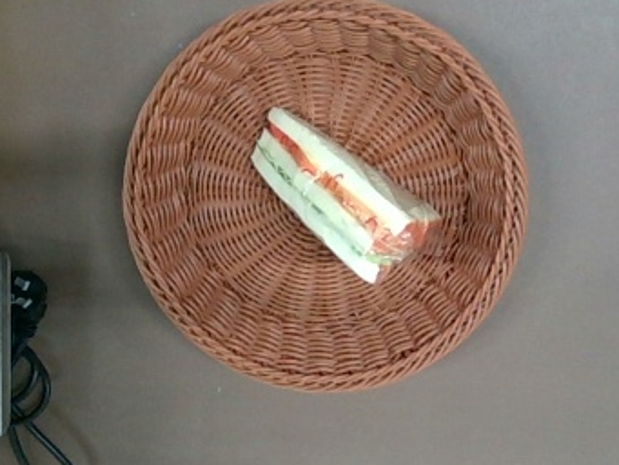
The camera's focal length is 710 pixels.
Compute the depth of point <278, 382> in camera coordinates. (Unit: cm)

55 cm

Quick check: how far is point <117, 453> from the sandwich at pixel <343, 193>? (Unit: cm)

35 cm

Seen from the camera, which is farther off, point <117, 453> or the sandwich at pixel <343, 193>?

Point <117, 453>

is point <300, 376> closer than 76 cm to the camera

Yes

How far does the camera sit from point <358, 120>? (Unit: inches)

21 in

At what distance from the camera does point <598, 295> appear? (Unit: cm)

57 cm

